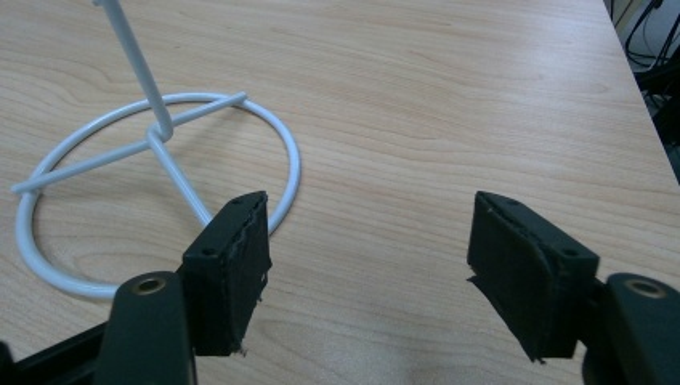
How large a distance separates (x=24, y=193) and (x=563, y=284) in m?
0.220

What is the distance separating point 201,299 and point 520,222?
0.071 metres

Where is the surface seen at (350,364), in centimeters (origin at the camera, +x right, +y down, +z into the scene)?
(0.4, 6.2, 12.4)

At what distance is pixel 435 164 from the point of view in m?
0.189

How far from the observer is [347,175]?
0.601 feet

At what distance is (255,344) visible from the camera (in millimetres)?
129

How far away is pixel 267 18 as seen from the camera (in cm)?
29.9

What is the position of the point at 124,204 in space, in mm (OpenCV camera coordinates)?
(-105, 6, 169)

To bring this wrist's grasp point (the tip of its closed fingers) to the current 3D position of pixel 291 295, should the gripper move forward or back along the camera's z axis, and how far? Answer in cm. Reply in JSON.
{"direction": "forward", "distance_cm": 2.8}

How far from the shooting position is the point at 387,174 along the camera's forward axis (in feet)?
0.604

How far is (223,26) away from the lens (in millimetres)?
290

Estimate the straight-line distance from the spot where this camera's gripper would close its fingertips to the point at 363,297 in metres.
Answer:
0.046

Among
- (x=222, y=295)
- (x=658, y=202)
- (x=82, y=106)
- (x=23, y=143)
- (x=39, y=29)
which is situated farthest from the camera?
(x=39, y=29)

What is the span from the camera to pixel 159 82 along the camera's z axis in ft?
0.777

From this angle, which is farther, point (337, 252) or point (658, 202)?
point (658, 202)

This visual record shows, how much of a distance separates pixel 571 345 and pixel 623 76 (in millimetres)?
263

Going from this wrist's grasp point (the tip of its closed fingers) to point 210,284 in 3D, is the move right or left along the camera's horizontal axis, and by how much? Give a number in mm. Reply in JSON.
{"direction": "left", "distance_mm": 33}

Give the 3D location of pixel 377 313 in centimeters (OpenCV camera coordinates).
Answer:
(1.5, 4.8, 13.7)

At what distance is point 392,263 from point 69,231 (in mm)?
148

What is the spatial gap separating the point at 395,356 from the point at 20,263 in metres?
0.161

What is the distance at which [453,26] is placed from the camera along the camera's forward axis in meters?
0.294

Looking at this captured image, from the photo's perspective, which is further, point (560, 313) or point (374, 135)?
point (374, 135)

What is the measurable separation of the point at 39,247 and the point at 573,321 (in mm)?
198

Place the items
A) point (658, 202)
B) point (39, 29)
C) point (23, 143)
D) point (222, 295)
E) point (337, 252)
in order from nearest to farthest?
point (222, 295) → point (337, 252) → point (658, 202) → point (23, 143) → point (39, 29)

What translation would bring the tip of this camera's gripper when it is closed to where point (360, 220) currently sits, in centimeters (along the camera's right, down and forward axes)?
(0.1, 0.7, 5.3)

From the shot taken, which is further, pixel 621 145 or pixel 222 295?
pixel 621 145

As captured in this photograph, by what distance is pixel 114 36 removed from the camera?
27.8cm
